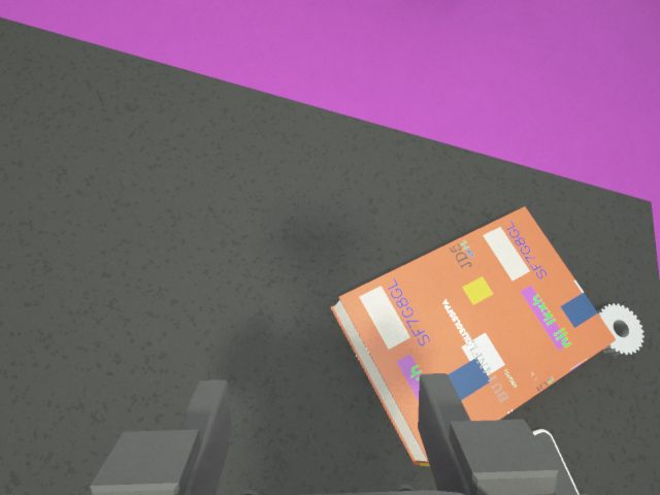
Which is more close to camera, the point at column 241, row 200 or the point at column 487, row 74?
Options: the point at column 241, row 200 | the point at column 487, row 74
the point at column 241, row 200
From this vantage point, how far off is the gear at column 623, row 328?
Options: 5 cm | 45 cm | 22 cm | 11 cm
45 cm
Now determine: the point at column 606, row 116 or the book at column 472, row 324, which is farther from the camera?
Options: the point at column 606, row 116 | the book at column 472, row 324
the point at column 606, row 116
What depth would a depth sensor at the camera report for the point at column 211, row 293?
Options: 39 cm | 27 cm
39 cm
what depth is the point at column 291, row 24 at
Options: 285 cm | 146 cm
146 cm
I need to know if the point at column 257, row 486 is closer than 20 cm to the camera.
Options: No | Yes
No
What's the z-distance of the point at column 655, row 133 from the camera?
Options: 108 cm | 73 cm | 160 cm | 49 cm
160 cm
